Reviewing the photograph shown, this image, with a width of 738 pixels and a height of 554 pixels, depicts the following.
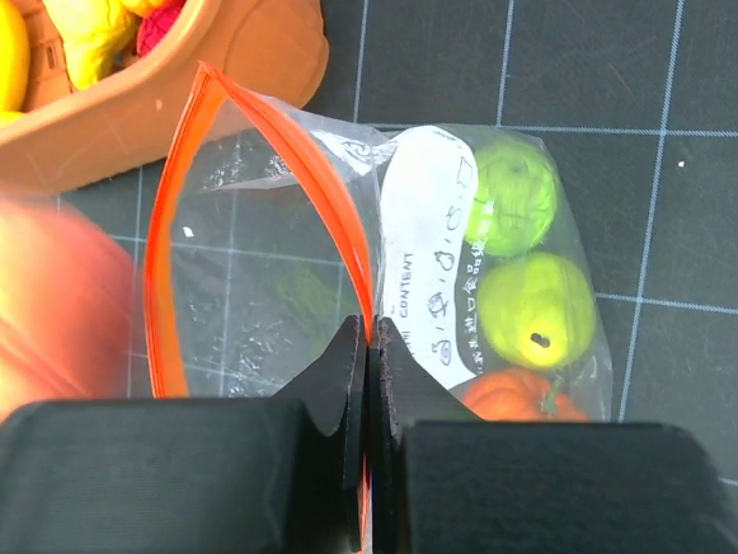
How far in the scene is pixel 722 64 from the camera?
11.71 inches

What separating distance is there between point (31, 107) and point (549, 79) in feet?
1.52

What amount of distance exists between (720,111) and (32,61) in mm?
565

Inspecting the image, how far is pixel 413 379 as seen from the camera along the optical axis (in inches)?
3.86

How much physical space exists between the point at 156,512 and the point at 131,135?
358 mm

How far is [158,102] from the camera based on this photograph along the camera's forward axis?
0.28 m

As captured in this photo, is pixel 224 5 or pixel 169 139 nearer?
pixel 224 5

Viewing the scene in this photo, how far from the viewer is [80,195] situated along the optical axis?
0.48m

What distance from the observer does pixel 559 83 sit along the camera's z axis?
1.083 ft

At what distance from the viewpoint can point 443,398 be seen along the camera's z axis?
0.09 meters

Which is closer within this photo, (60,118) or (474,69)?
(60,118)

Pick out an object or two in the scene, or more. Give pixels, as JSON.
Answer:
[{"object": "zip-top bag", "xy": [263, 285]}]

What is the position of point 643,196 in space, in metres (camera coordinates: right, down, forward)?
(0.178, -0.052, 0.317)

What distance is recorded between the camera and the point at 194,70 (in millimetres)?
261

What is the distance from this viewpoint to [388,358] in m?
0.11

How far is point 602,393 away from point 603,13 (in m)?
0.25

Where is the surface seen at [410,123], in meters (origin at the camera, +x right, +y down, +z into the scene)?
(0.031, -0.114, 0.367)

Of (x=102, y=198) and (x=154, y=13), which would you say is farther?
(x=102, y=198)
